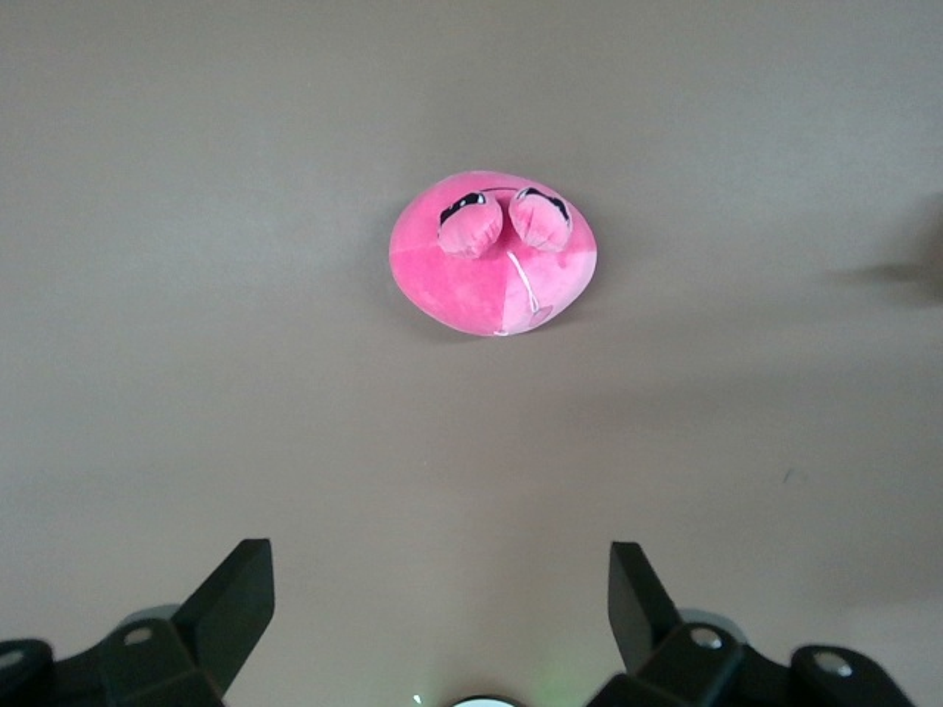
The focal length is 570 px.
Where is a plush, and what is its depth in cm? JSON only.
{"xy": [492, 254], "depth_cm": 47.4}
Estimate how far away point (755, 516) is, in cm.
65.7
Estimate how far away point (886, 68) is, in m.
0.57
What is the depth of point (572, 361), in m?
0.63
